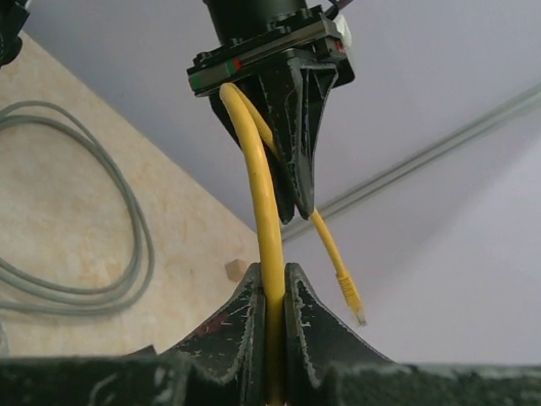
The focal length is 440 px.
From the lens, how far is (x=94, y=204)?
610 millimetres

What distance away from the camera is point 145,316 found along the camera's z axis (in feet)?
1.911

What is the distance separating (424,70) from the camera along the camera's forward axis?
86.1 centimetres

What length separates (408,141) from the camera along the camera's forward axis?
0.981 meters

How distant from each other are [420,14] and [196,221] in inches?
21.66

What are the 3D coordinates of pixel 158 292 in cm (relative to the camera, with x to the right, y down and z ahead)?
(-15.8, 12.7, 62.8)

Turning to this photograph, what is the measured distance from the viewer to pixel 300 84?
22.7 centimetres

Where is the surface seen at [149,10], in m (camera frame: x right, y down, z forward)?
(-0.193, -0.309, 0.728)

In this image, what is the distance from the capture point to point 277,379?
10.8cm

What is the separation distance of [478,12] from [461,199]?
1.186 ft

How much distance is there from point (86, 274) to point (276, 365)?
0.481m

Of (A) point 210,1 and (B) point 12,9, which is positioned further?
(B) point 12,9

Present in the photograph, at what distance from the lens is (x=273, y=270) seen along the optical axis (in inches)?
4.57

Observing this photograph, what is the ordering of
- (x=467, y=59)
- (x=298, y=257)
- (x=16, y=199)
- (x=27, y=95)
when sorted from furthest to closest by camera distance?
(x=298, y=257) > (x=467, y=59) > (x=27, y=95) > (x=16, y=199)

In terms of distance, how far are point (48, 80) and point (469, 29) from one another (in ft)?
2.390

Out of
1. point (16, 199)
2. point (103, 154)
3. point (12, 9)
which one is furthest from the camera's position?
point (103, 154)

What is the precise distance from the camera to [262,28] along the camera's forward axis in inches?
9.60

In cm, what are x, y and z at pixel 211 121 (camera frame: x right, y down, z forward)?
(-11.6, -16.0, 88.3)

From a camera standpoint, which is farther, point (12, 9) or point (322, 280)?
point (322, 280)

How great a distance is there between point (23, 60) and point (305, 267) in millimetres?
692

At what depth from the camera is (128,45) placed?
76.1cm

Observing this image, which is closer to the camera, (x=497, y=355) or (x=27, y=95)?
(x=27, y=95)

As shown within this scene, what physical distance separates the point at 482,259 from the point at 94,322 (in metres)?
0.679
